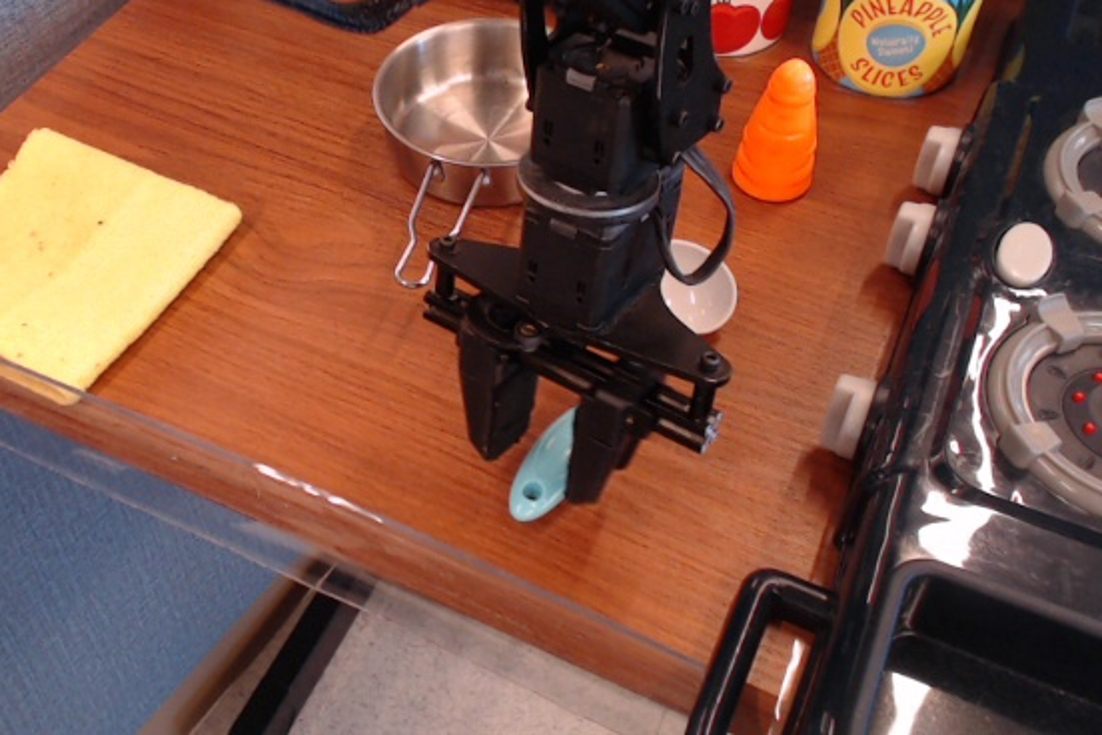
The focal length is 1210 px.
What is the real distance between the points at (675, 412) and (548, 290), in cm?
5.1
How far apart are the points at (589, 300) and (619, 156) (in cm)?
4.7
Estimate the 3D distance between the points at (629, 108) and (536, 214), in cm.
4.7
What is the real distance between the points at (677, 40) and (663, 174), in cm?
5.8
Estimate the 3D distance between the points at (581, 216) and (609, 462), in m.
0.084
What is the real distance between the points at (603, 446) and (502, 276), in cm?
5.9
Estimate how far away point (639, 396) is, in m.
0.350
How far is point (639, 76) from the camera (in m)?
0.309
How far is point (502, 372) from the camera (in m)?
0.379
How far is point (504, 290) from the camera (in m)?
0.363
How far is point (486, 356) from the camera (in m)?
0.372
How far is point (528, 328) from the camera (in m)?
0.378
